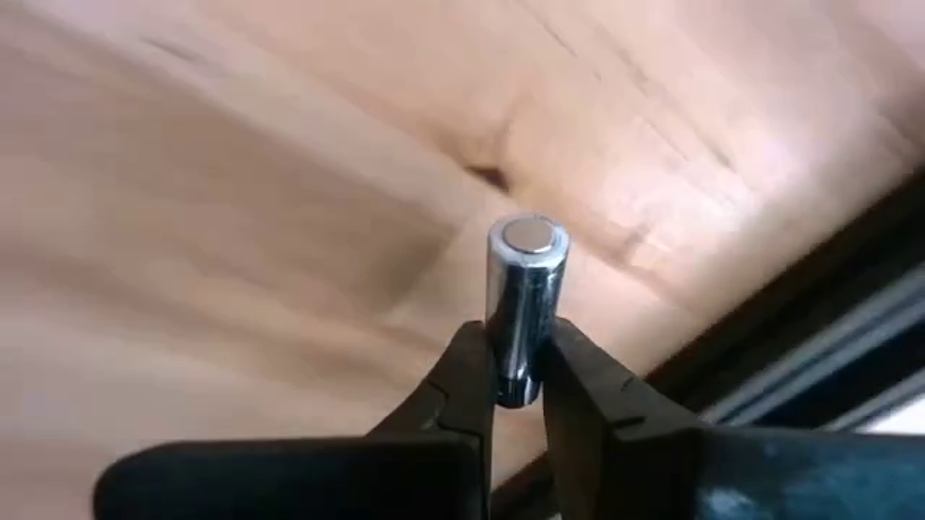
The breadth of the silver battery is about 0.5 inches.
